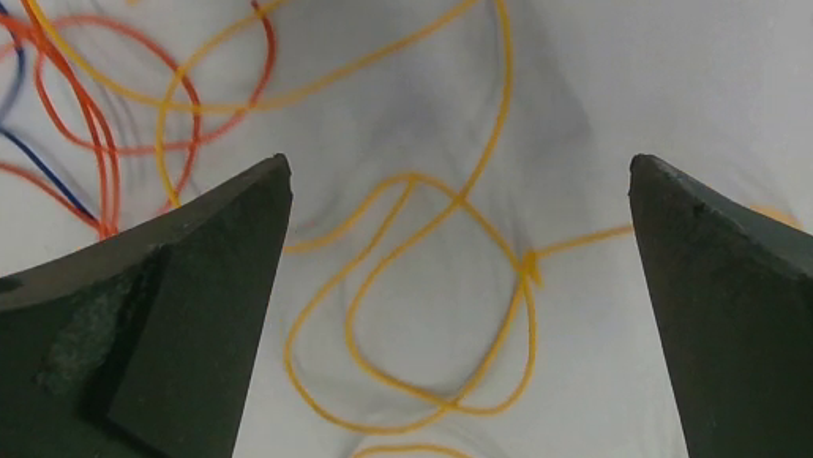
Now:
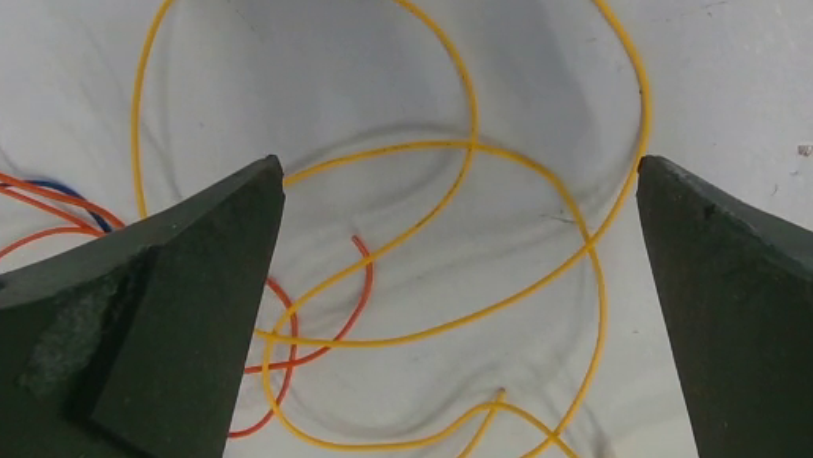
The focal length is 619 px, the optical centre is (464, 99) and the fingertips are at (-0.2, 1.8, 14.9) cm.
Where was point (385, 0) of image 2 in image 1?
out of view
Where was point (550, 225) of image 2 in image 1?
out of view
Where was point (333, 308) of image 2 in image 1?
[241, 84]
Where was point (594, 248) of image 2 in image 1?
out of view
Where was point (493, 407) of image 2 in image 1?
[399, 176]
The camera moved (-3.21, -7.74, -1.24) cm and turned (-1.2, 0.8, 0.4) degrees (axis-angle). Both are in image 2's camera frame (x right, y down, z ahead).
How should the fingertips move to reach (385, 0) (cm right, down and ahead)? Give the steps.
Same point in image 1: out of view, so can't triangulate
Depth by eye ≈ 17.7 cm
Right of the camera = (x - centre x) × depth / focal length = (385 - 464) × 17.7 / 619 = -2.3 cm
Down from the camera = (y - centre y) × depth / focal length = (0 - 99) × 17.7 / 619 = -2.8 cm
Offset = (right, down, depth) - fingertips = (-2.3, -2.8, 17.7) - (-0.2, 1.8, 14.9) = (-2.1, -4.6, 2.8) cm
Between the fingers? no
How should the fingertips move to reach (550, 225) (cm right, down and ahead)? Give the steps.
Same point in image 1: out of view, so can't triangulate
Depth by eye ≈ 18.6 cm
Right of the camera = (x - centre x) × depth / focal length = (550 - 464) × 18.6 / 619 = 2.6 cm
Down from the camera = (y - centre y) × depth / focal length = (225 - 99) × 18.6 / 619 = 3.8 cm
Offset = (right, down, depth) - fingertips = (2.6, 3.8, 18.6) - (-0.2, 1.8, 14.9) = (2.8, 2.0, 3.7) cm
Between the fingers? no
